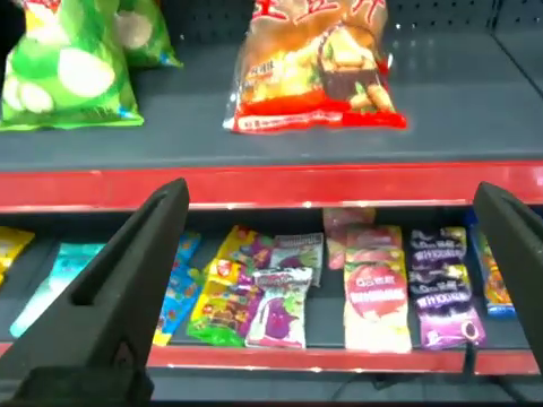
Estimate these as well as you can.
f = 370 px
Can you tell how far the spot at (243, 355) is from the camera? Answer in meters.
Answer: It's about 0.632 m away.
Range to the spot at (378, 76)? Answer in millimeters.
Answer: Close to 347 mm.
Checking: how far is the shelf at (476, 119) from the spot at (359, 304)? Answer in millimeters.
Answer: The distance is about 387 mm.
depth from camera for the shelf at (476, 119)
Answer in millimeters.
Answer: 354 mm.
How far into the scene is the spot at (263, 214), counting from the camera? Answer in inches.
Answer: That's 32.0 in.
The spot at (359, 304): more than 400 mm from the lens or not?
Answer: Yep
